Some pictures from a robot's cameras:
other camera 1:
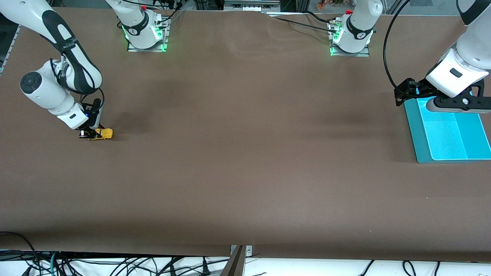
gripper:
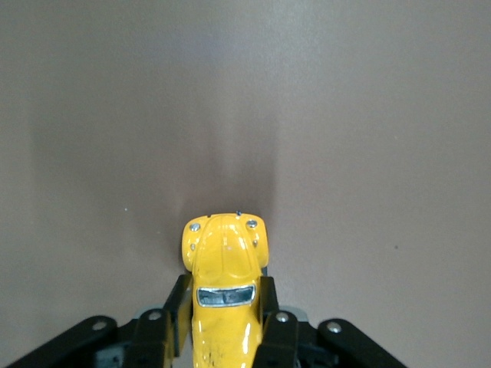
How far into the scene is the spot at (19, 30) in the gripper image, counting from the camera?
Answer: around 0.155 m
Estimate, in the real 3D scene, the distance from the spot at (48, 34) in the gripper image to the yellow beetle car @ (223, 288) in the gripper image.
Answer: around 0.161 m
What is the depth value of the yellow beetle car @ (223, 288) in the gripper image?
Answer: around 0.145 m
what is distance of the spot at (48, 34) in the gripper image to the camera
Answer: around 0.156 m
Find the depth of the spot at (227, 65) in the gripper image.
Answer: around 0.165 m
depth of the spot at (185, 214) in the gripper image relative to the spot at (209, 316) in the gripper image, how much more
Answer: around 0.030 m
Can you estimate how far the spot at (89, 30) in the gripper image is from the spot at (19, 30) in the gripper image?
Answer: around 0.035 m
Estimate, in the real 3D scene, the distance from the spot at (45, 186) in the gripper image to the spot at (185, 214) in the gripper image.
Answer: around 0.078 m
